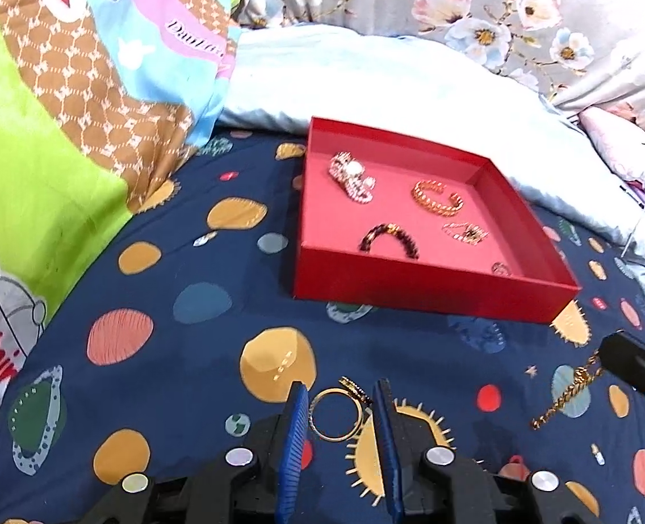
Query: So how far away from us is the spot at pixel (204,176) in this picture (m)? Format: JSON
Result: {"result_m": 0.344}
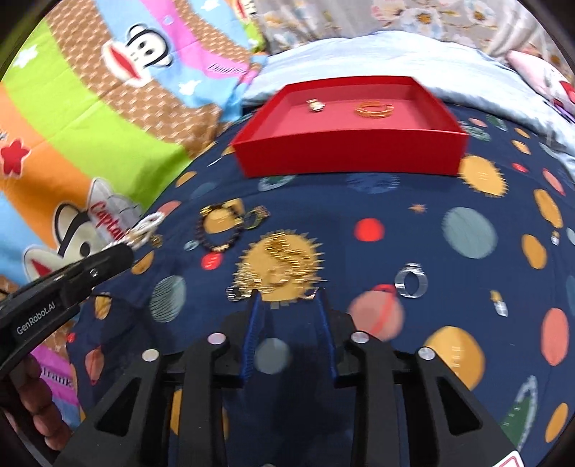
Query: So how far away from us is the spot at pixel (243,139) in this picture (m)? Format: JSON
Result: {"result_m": 0.234}
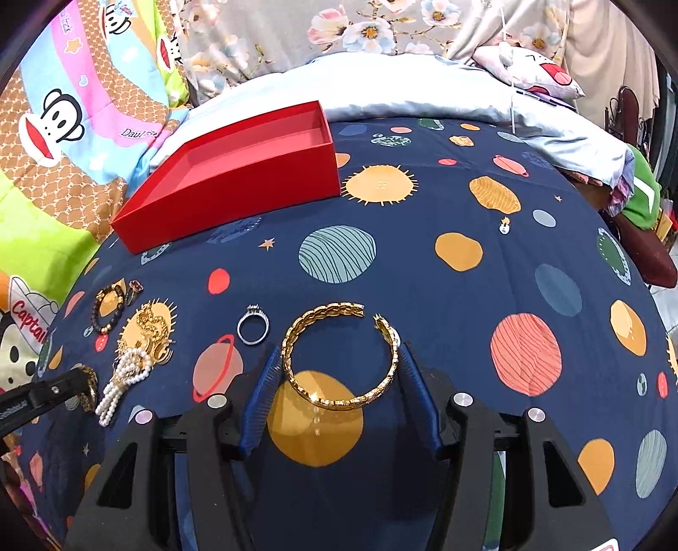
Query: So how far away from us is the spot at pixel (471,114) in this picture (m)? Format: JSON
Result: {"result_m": 0.338}
